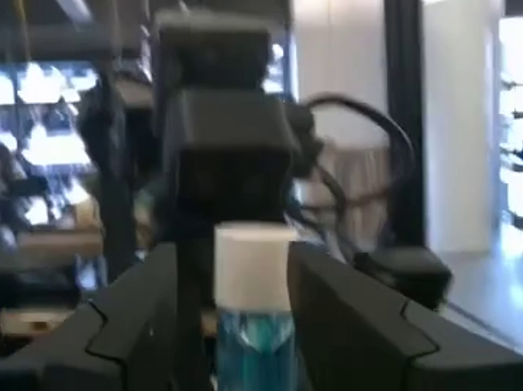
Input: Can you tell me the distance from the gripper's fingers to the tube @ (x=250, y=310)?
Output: 0.6in
